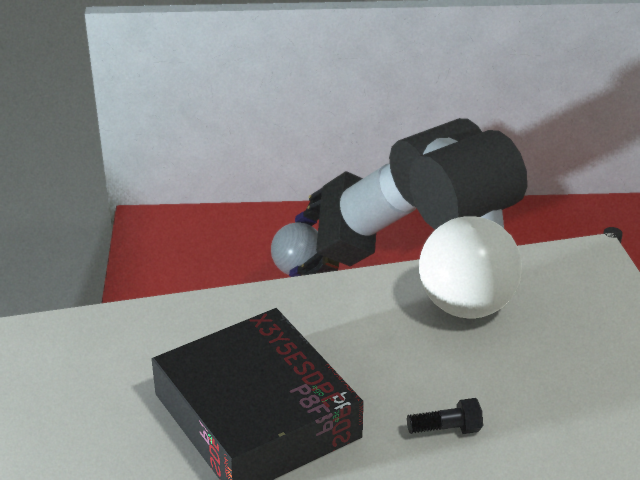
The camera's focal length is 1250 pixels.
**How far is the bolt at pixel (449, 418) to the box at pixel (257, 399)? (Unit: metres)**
0.10

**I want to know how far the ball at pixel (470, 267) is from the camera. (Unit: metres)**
0.67

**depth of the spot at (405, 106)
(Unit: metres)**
1.76

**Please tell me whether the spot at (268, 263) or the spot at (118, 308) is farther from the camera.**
spot at (268, 263)

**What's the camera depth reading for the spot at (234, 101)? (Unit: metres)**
1.74

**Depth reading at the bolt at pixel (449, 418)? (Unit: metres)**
0.63

